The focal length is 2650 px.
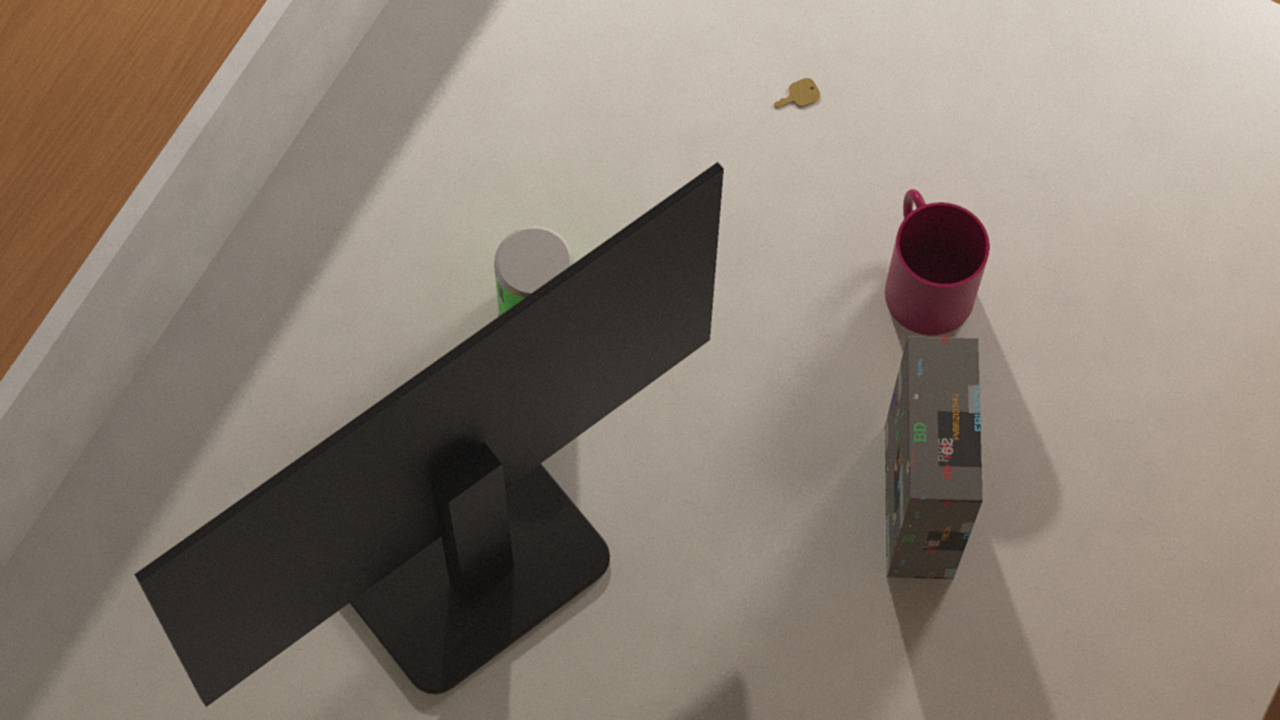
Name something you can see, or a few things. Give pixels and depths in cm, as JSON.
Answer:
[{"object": "box", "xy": [933, 457], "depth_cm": 226.2}, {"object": "mug", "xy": [935, 266], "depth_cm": 256.2}]

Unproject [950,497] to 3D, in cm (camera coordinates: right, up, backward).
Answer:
(26.3, -11.7, -224.8)

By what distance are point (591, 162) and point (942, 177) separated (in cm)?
34.5

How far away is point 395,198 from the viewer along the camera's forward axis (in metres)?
2.591

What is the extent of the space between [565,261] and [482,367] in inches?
15.67

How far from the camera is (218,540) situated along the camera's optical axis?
197.7 centimetres

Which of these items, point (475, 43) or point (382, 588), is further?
point (475, 43)

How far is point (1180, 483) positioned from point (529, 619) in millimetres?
622

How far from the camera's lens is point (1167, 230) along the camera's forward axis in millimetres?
2584

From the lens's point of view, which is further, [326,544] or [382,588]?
[382,588]

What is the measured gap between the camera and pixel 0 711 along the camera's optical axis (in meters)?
2.387

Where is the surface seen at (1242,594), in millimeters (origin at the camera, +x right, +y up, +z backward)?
(554, -216, -2439)

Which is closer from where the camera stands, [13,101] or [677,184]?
[677,184]

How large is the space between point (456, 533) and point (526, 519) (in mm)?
212

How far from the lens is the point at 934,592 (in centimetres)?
243.8

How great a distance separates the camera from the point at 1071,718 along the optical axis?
2.392m

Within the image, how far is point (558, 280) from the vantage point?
6.677 feet

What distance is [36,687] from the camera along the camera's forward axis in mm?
2396
